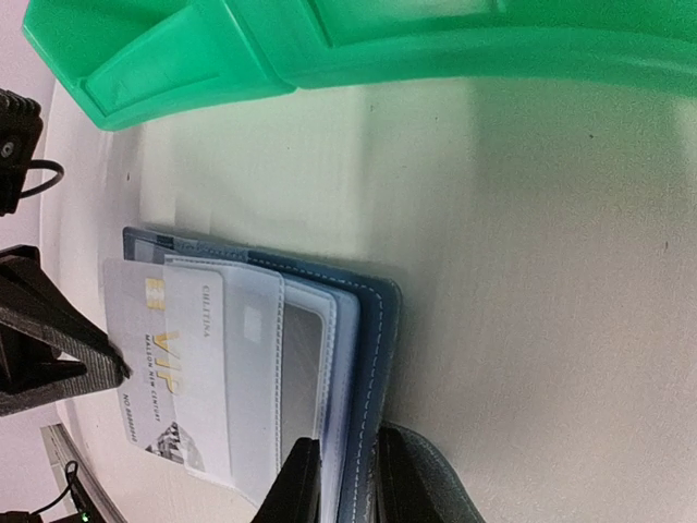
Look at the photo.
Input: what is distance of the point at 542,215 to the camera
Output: 2.8 in
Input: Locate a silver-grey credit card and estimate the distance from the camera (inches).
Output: 136,349, 5.3 in
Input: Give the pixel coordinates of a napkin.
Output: Not in frame
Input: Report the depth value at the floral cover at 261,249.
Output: Can't see any floral cover
